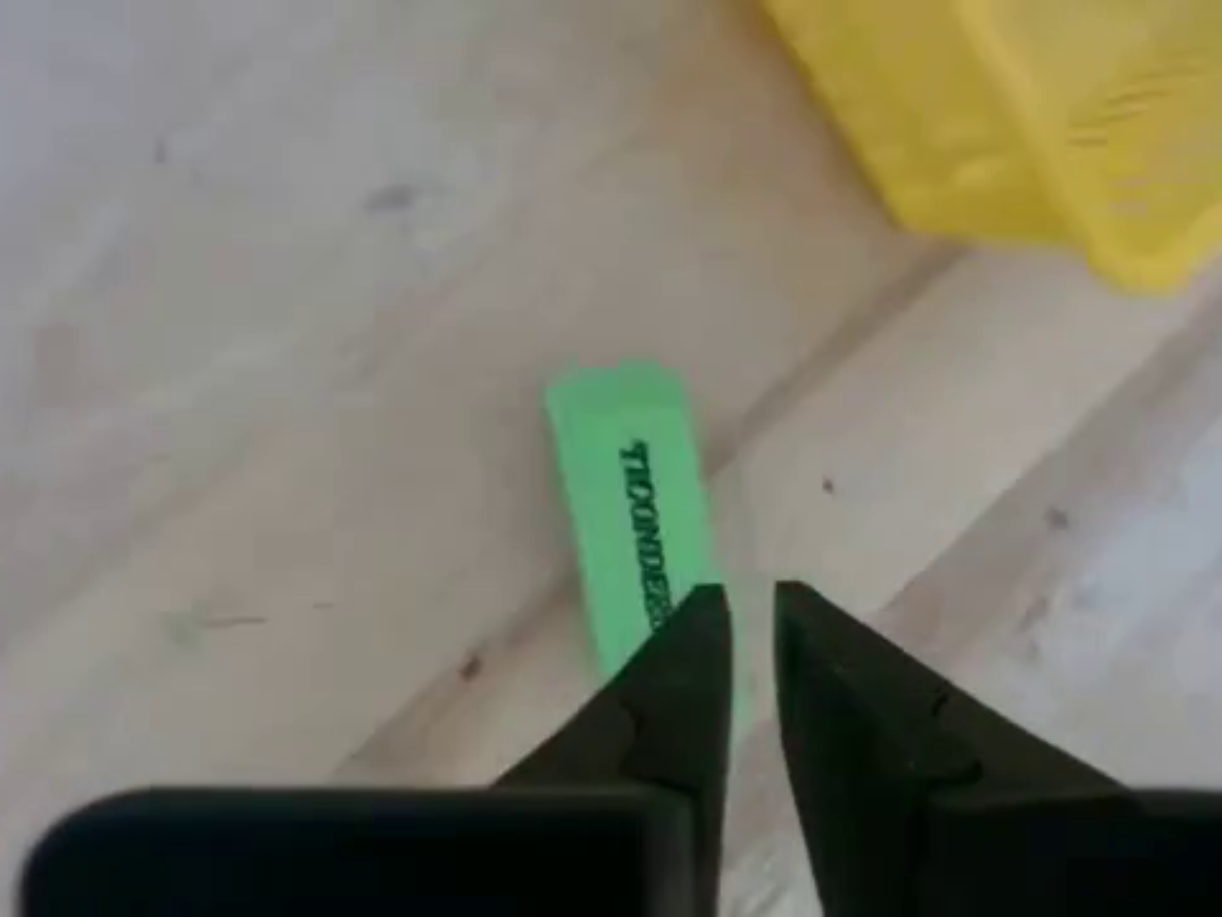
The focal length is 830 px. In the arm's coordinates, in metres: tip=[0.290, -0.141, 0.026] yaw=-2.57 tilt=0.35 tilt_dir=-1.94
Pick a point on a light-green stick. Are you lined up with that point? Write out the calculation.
Light-green stick: pixel (640, 518)
Spot straight below the gripper: (690, 570)
Offset right in the image ≈ -0.008 m
Offset up in the image ≈ 0.008 m
Image right, in the arm's axes = (cos(yaw), sin(yaw)) = (cos(-2.57), sin(-2.57)) = (-0.841, -0.541)
Image up, in the arm's axes = (-sin(yaw), cos(yaw)) = (0.541, -0.841)
Move = offset right × image right + offset up × image up = -0.008 × (-0.841, -0.541) + 0.008 × (0.541, -0.841) = (0.011, -0.002) m
New position = tip + move = (0.290, -0.141) + (0.011, -0.002) = (0.301, -0.143) m
Length of the move = √(0.011² + (-0.002)²) = 0.011 m
Lined up (within 0.02 m)? 0.011 < 0.02, so yes
